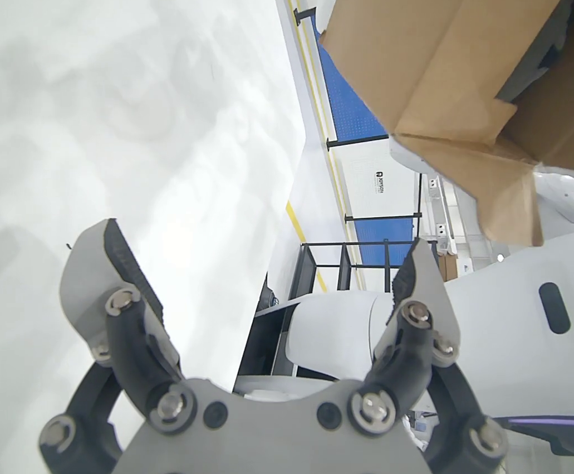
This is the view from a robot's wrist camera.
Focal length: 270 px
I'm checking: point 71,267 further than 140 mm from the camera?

no

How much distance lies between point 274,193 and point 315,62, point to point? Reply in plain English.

Best guess: 3042 mm.

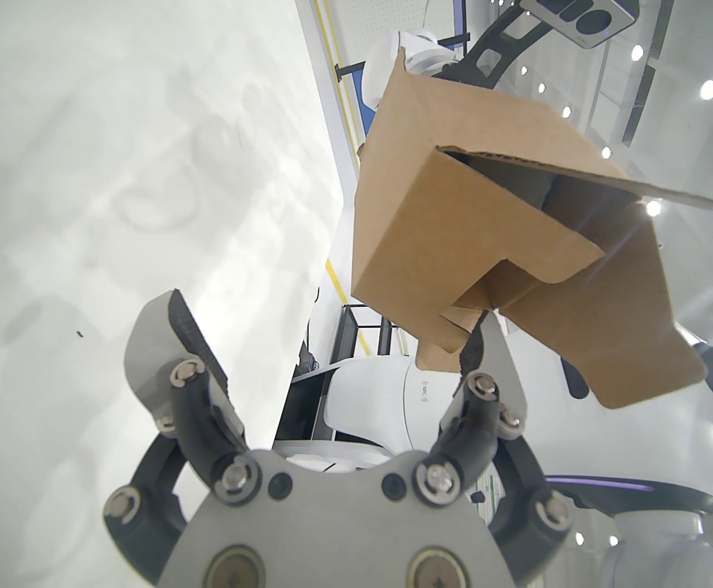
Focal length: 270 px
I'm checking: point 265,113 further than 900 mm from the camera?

no

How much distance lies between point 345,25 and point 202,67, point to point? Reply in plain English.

Best guess: 2893 mm.

